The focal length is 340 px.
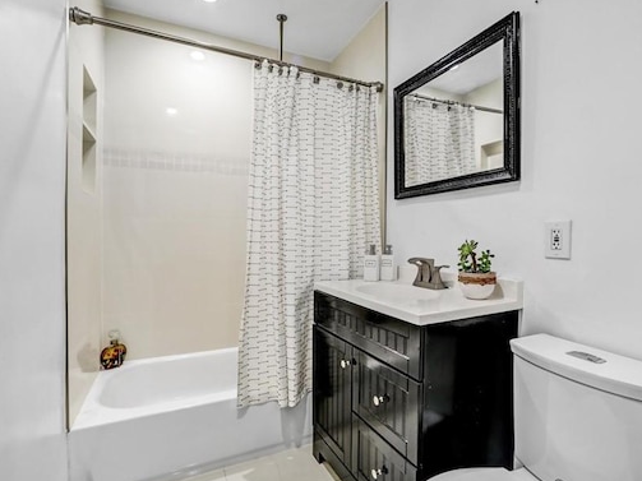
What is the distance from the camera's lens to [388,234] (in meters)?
2.03

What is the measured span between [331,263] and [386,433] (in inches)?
35.3

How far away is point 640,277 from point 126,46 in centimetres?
276

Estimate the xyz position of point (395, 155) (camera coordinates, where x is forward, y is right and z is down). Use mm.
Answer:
(1906, 425, -492)

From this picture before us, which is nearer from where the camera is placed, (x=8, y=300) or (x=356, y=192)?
(x=8, y=300)

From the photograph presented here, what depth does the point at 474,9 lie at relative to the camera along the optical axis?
1.44 m

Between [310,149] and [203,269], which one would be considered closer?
[310,149]

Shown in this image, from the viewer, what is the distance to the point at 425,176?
1703mm

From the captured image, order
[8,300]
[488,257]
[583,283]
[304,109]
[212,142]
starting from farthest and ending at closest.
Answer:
[212,142] → [304,109] → [488,257] → [583,283] → [8,300]

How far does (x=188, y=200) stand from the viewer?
228 cm

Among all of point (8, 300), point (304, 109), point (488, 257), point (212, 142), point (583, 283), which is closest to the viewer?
point (8, 300)

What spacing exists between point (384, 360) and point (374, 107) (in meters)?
1.49

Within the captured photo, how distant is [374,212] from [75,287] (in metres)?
1.55

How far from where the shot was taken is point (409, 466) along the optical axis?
1107 mm

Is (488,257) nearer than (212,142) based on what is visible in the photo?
Yes

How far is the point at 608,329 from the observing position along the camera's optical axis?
0.98 m

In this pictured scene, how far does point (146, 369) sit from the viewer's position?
2.10 meters

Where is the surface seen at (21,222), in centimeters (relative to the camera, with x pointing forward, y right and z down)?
(95, -83, -5)

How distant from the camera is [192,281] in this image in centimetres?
230

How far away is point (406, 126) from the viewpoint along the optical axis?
6.03 feet

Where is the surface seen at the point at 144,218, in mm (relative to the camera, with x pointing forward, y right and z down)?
(2179, -1132, -142)

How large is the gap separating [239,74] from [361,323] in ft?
6.50

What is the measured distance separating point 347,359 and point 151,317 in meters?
1.41
